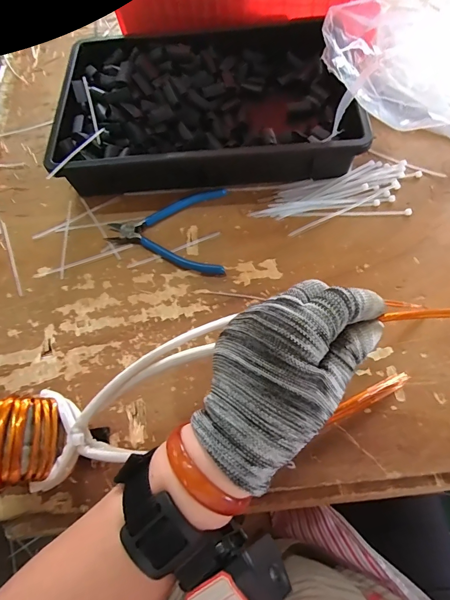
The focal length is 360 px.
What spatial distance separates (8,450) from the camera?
9.96 inches

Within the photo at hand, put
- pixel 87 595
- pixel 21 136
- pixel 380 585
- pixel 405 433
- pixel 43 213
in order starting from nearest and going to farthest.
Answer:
pixel 87 595, pixel 405 433, pixel 380 585, pixel 43 213, pixel 21 136

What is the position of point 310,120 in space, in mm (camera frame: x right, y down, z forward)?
(112, -235, 471)

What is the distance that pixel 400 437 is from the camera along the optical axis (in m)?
0.321

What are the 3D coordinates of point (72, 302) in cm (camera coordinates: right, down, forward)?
(-17.1, 0.3, 40.4)

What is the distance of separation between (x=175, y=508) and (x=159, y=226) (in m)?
0.319

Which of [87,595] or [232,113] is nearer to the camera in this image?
[87,595]

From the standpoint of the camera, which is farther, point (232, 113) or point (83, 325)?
point (232, 113)

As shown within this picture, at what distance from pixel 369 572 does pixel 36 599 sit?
1.091 feet

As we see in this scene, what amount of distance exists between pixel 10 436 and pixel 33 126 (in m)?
0.470

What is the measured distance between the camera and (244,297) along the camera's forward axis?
1.279 ft

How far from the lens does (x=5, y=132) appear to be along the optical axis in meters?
0.530

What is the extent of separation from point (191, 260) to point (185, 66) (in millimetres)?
285

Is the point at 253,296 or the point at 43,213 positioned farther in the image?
the point at 43,213

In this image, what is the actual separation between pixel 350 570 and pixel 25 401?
1.260 feet

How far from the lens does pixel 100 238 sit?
0.434 m

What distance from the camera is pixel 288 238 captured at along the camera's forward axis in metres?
0.418

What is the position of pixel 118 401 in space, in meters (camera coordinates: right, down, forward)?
(-0.103, 0.099, 0.350)

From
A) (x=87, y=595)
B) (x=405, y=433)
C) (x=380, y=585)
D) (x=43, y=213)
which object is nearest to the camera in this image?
(x=87, y=595)

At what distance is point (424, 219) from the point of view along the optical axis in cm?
41.3

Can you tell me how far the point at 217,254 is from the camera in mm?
416

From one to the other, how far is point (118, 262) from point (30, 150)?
0.245m

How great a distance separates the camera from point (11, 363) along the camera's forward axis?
0.376 meters
